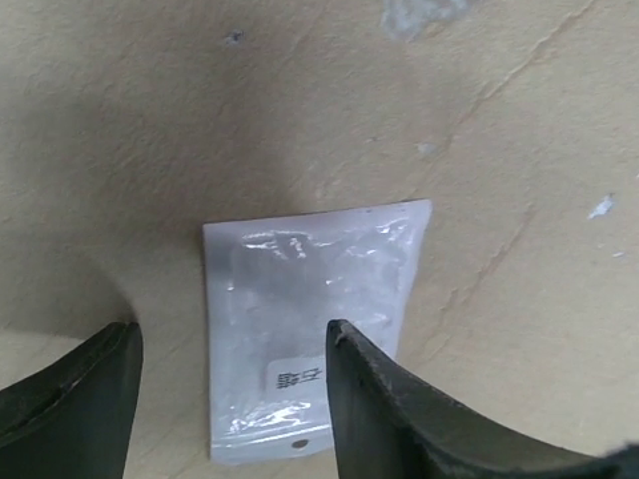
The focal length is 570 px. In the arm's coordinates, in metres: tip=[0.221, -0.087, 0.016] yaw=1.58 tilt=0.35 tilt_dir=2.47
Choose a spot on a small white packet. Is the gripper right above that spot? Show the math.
Small white packet: at (302, 312)
Spot straight below the gripper: (227, 316)
Error right in the image ≈ 0.021 m
Error up in the image ≈ -0.001 m
Image right, in the arm's axes = (cos(yaw), sin(yaw)) = (cos(1.58), sin(1.58)) = (-0.009, 1.000)
Image up, in the arm's axes = (-sin(yaw), cos(yaw)) = (-1.000, -0.009)
Move = error right * image right + error up * image up = 0.021 * (-0.009, 1.000) + (-0.001) * (-1.000, -0.009) = (0.001, 0.021) m
Goal = tip + move = (0.221, -0.087) + (0.001, 0.021) = (0.222, -0.066) m
Distance to move = sqrt(0.001^2 + 0.021^2) = 0.021 m
Lined up (within 0.02 m)? 0.021 >= 0.02, so no
